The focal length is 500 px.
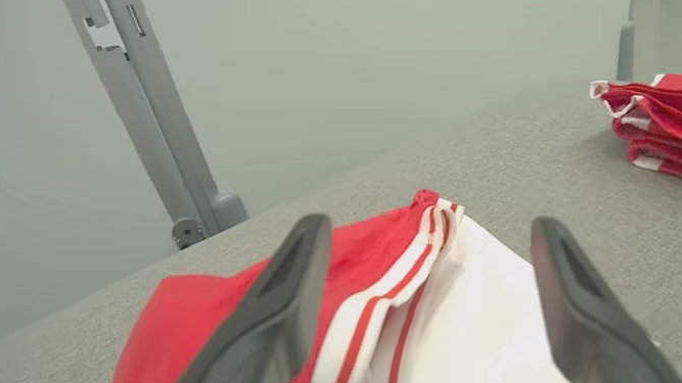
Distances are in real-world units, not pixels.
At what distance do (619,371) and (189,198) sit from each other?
2.295 ft

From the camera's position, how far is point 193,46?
0.660 m

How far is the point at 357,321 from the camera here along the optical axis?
0.510ft

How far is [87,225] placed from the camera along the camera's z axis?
66.0 cm

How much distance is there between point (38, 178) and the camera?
614 mm

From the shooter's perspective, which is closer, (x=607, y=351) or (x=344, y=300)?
(x=607, y=351)

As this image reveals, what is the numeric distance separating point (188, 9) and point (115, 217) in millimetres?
275

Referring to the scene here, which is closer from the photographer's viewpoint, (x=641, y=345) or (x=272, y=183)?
(x=641, y=345)

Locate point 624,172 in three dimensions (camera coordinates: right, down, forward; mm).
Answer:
(215, -15, 353)

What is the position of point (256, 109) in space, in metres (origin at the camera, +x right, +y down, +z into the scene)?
(-0.117, -0.116, 0.731)

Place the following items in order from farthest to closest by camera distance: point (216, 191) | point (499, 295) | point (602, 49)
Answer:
point (602, 49) → point (216, 191) → point (499, 295)

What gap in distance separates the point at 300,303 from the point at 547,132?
41.0cm

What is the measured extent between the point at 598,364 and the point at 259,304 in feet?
0.172

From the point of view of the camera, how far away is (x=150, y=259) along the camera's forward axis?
715 millimetres

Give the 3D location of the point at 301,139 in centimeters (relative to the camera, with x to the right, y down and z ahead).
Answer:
(-5.8, -8.0, 78.2)

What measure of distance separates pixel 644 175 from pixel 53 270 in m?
0.664

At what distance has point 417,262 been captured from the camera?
0.207m

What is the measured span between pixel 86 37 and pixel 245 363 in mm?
616

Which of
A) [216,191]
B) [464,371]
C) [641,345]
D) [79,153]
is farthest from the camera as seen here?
[216,191]

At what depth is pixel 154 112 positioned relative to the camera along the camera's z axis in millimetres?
664

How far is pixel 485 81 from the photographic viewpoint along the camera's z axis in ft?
3.038

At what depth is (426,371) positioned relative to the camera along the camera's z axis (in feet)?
0.613

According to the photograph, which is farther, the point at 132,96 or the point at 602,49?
the point at 602,49
